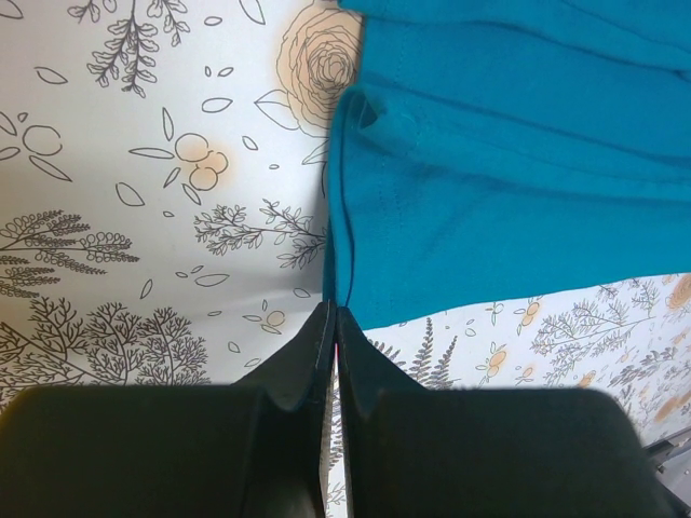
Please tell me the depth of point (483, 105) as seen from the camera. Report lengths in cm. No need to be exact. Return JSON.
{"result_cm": 16}
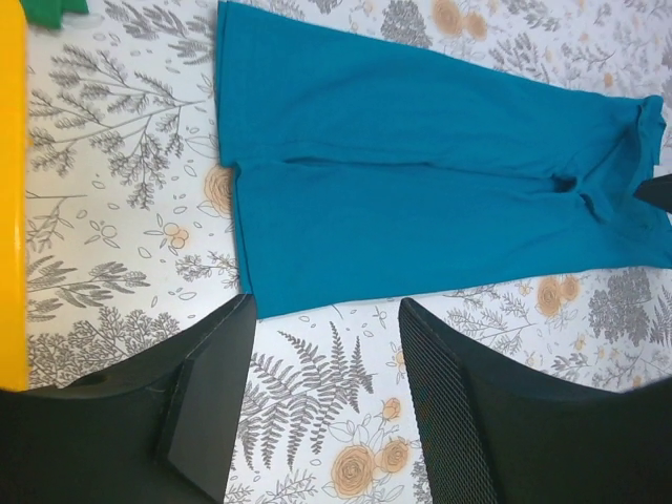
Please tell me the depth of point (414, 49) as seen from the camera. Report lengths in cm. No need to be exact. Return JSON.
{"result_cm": 37}
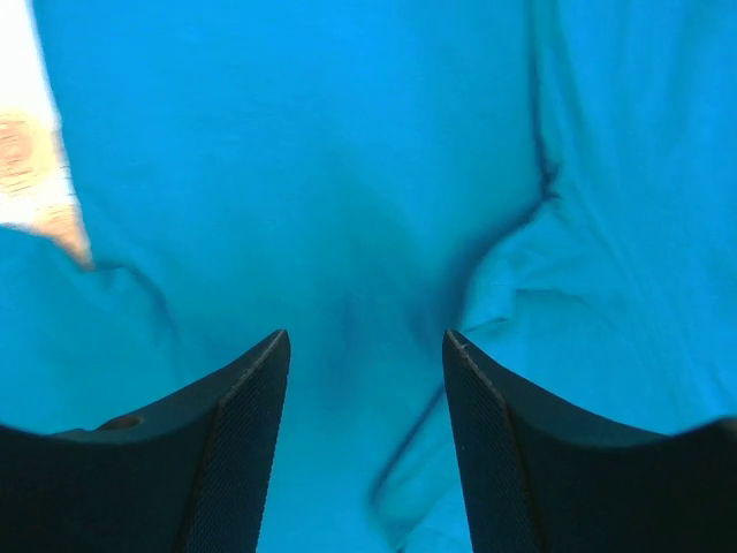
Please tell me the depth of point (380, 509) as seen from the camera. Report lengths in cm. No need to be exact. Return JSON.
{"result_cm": 22}
